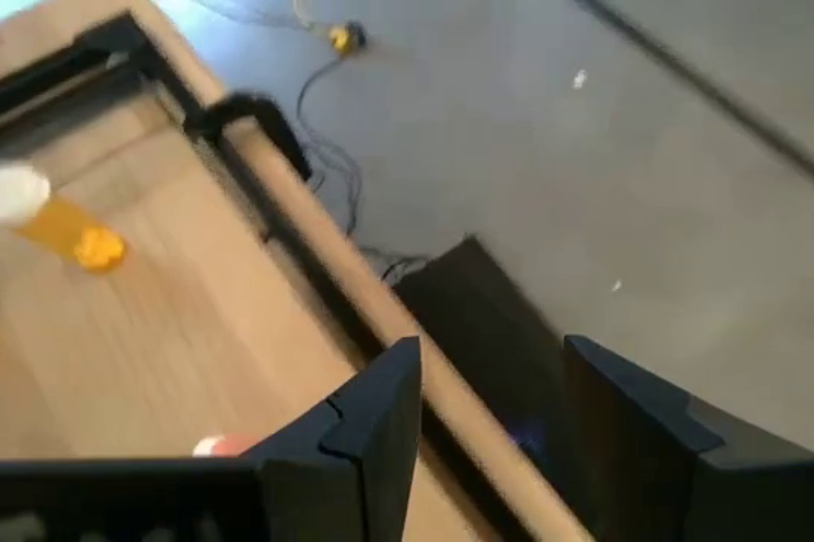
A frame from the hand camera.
Fingertips to the white cap near <9, 190>, what's the distance? Answer in a sentence.

I estimate 21.1 centimetres.

